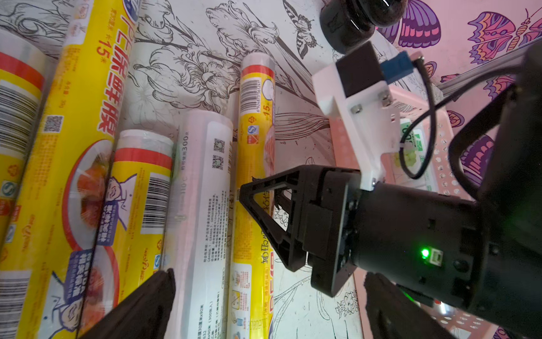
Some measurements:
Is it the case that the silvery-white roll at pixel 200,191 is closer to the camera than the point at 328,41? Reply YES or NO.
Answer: YES
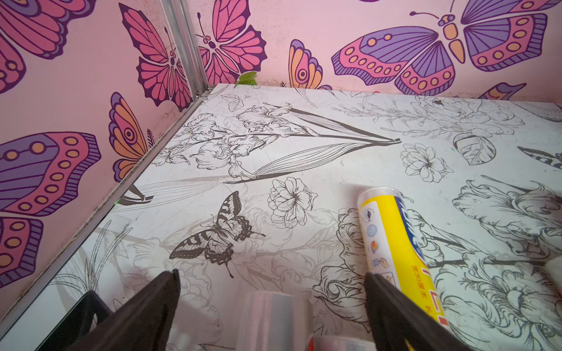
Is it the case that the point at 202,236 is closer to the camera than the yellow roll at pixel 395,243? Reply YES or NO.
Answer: NO
